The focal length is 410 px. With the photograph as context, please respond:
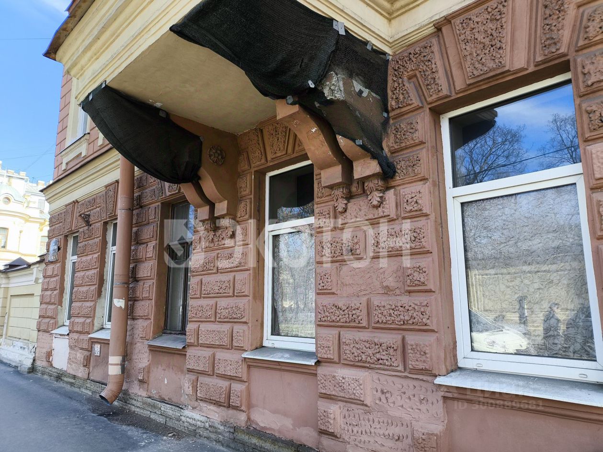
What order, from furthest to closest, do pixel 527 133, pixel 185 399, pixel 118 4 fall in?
pixel 185 399 → pixel 118 4 → pixel 527 133

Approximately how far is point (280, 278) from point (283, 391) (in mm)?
1134

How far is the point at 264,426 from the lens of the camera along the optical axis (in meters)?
4.01

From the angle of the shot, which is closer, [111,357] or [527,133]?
[527,133]

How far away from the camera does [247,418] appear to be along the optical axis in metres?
4.15

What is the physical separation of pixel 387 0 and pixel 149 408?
17.8ft

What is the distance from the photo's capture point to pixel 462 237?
3.12 meters

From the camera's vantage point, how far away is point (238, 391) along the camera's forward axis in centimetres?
422

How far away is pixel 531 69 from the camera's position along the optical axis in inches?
108

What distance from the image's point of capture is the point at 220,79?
3.78 meters

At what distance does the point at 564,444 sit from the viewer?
235 cm

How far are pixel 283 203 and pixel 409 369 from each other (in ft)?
7.42

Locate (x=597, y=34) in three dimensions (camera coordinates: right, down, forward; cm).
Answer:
(181, -117, 252)

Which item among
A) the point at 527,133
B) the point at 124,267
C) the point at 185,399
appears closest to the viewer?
the point at 527,133

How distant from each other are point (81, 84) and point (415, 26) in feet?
11.9

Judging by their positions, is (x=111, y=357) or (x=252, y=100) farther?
(x=111, y=357)

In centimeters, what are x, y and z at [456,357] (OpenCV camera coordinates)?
(113, 96, 299)

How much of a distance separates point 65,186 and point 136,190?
314cm

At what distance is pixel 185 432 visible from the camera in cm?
477

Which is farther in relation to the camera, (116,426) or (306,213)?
(116,426)

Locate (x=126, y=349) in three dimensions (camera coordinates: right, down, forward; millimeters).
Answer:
(-2528, 1782, 5941)

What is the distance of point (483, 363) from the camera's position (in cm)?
289

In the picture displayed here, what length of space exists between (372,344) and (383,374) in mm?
231
